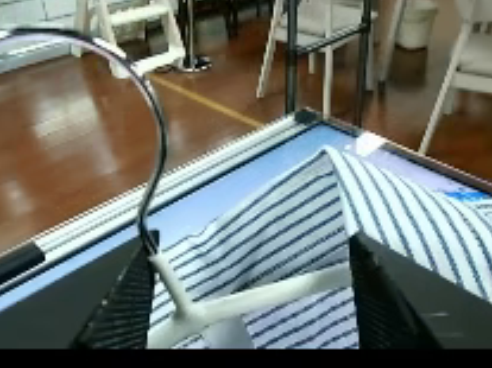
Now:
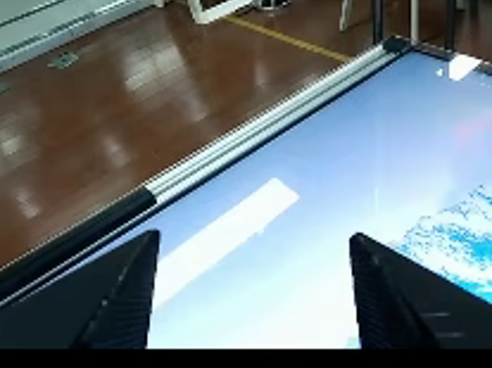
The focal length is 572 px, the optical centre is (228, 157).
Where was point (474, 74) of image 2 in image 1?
[379, 152]
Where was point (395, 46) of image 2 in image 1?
[306, 118]
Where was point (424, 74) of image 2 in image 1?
[332, 147]
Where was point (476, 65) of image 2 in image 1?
[381, 143]
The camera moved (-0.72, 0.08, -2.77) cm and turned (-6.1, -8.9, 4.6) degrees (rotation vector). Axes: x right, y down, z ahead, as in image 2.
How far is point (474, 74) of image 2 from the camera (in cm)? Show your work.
Match in image 1: (379, 152)
Lens distortion: small
Without the rotation = (379, 152) rotated by (6.1, 8.9, -4.6) degrees = (477, 72)
Parallax in x = 477 − 474 = 3 px, too small to triangulate
Estimated depth ≈ 92.7 cm
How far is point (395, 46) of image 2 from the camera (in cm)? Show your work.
Match in image 1: (306, 118)
Lens distortion: small
Without the rotation = (306, 118) rotated by (6.1, 8.9, -4.6) degrees = (395, 44)
Parallax in y = 44 − 46 = -2 px, too small to triangulate
Estimated depth ≈ 104.3 cm
